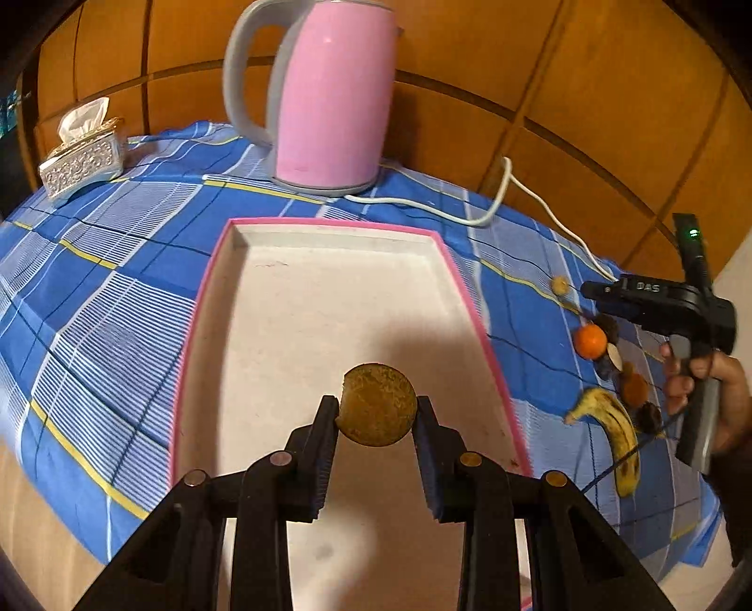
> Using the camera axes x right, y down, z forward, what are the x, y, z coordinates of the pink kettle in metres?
(-0.043, -0.223, 0.209)
